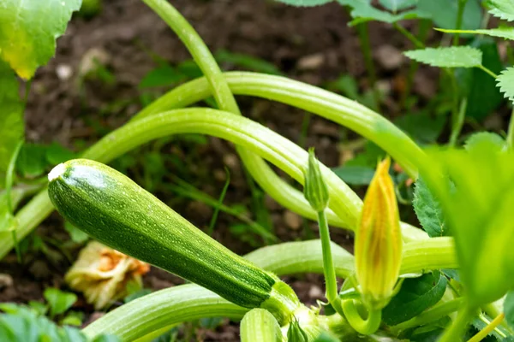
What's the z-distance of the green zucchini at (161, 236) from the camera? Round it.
64 centimeters

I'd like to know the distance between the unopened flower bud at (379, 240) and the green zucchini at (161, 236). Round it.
16 centimeters

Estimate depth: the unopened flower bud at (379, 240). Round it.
55 centimeters

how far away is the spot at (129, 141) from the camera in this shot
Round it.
79 centimeters

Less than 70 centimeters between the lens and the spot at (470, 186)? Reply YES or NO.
YES

